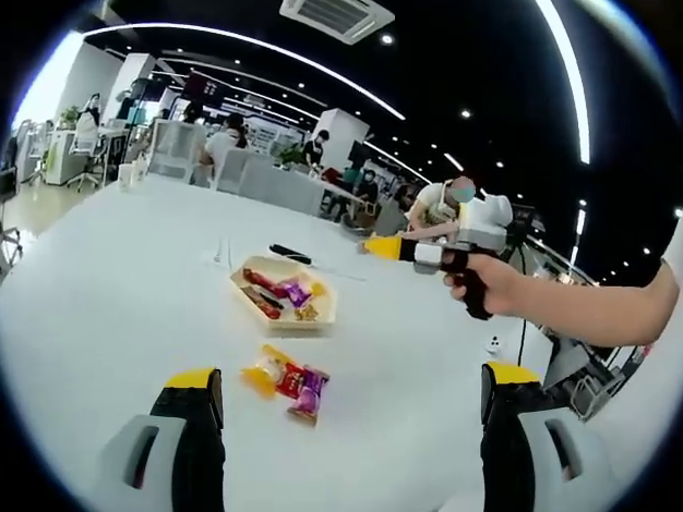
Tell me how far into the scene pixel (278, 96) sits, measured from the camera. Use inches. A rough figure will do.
192

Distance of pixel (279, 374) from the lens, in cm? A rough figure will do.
26

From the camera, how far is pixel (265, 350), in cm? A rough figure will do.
29

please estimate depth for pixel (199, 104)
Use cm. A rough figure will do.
149

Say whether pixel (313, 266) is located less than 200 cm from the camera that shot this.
Yes.

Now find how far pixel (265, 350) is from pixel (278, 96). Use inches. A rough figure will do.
256

